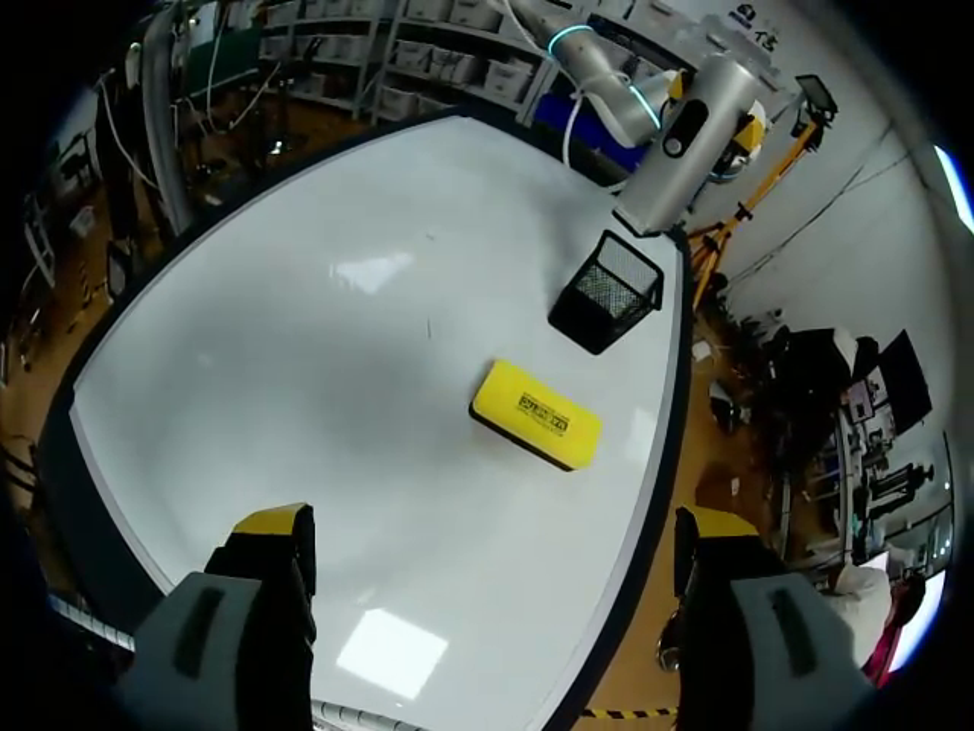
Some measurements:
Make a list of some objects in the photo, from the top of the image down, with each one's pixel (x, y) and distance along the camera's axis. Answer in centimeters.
- white storage bin: [426, 105]; 157.7 cm
- yellow tripod: [708, 244]; 137.8 cm
- black mesh pen holder: [617, 287]; 26.3 cm
- yellow whiteboard eraser: [521, 408]; 26.6 cm

